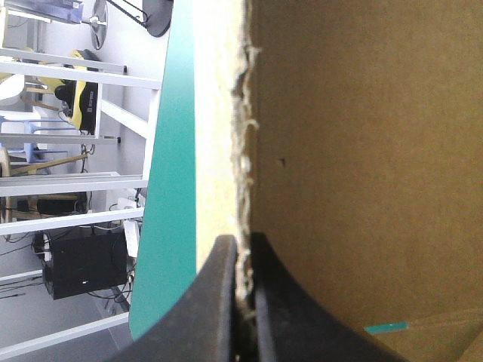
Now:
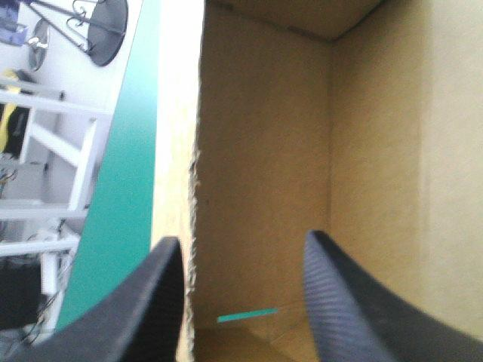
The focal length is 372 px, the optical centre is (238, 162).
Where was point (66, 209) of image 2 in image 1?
[141, 179]
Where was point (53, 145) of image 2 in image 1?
[123, 119]
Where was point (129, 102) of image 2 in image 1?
[173, 49]
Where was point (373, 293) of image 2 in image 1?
on the gripper
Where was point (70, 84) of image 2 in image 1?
[131, 59]
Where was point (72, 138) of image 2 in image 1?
[138, 111]
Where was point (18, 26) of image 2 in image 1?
[74, 2]
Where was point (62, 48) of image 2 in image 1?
[120, 23]
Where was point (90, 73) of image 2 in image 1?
[149, 45]
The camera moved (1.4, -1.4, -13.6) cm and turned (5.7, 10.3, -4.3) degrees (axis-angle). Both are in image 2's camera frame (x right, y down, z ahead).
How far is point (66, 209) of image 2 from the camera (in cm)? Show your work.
Same point in image 1: (141, 179)
Lens distortion: small
Corrected for the turn = (141, 179) rotated by (-5.7, -10.3, 4.3) degrees = (61, 208)
Shift in x = 61 − 66 = -5 px, too small to triangulate
Depth ≈ 252.6 cm
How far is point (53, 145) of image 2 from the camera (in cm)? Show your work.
Same point in image 1: (123, 119)
Lens distortion: small
Corrected for the turn = (123, 119) rotated by (-5.7, -10.3, 4.3) degrees = (48, 143)
Shift in x = 48 − 53 = -5 px, too small to triangulate
Depth ≈ 295.5 cm
